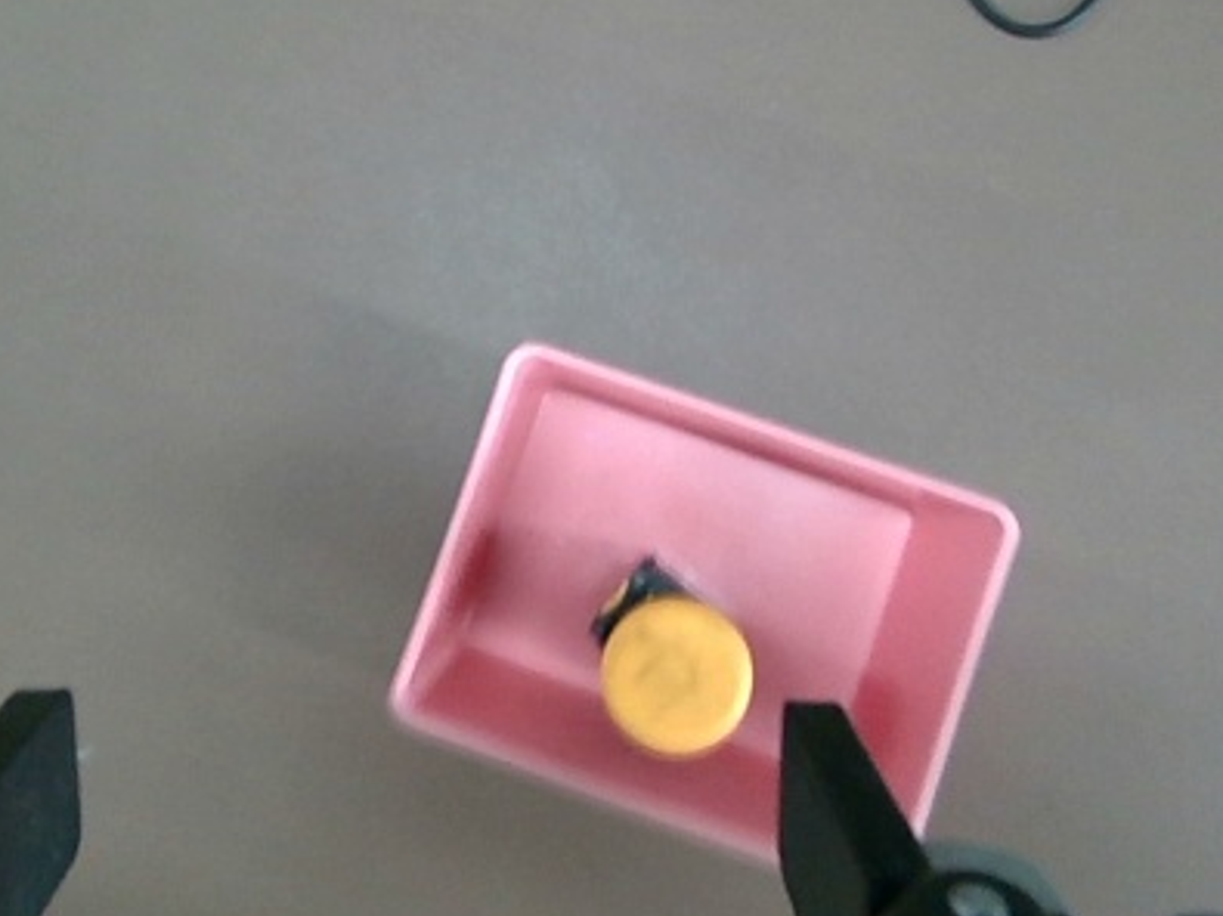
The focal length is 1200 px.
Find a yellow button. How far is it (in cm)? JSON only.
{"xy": [679, 657], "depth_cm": 31.2}
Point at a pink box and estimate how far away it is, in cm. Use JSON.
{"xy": [859, 567], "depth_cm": 38.9}
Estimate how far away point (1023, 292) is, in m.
0.391
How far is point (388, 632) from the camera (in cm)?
39.8
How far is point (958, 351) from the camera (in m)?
0.391
